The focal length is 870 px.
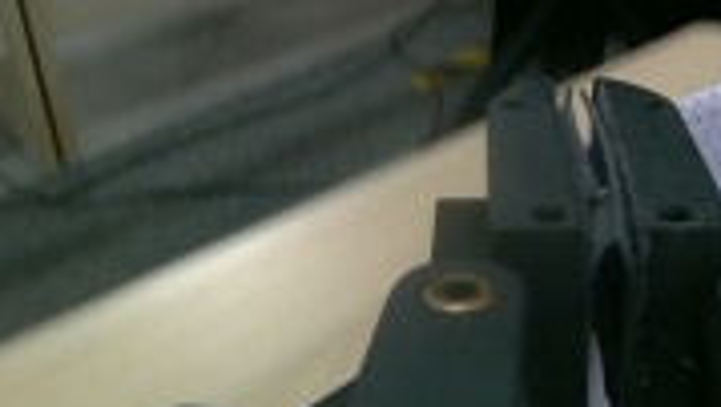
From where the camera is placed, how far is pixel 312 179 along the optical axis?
1627 millimetres

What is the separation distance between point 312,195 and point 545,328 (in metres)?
1.519

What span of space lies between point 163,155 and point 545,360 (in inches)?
64.82

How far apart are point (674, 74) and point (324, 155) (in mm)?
1080

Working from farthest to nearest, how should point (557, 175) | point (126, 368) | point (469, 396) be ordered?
1. point (126, 368)
2. point (557, 175)
3. point (469, 396)

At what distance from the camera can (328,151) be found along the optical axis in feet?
5.537

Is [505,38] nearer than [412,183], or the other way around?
[412,183]

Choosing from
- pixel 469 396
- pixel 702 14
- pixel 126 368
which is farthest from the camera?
pixel 702 14

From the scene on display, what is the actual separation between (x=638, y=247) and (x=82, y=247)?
4.919 ft

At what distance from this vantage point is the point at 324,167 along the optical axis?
5.426ft

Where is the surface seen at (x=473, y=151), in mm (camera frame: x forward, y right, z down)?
(574, 76, -35)

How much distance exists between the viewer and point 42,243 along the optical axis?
1.507m

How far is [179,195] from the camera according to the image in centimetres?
159.6

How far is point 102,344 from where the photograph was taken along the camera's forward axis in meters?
0.462

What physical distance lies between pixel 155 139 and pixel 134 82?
20.2cm

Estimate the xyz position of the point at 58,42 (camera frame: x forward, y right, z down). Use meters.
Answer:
(1.526, -0.500, -0.275)

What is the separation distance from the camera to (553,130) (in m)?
0.094

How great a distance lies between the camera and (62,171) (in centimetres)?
164.5

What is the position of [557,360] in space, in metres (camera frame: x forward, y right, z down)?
(0.079, 0.018, 0.014)

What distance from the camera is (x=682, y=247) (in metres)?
0.074

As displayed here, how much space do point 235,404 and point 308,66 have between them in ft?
5.046

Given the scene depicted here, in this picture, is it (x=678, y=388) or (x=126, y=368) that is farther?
(x=126, y=368)

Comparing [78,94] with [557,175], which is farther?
[78,94]
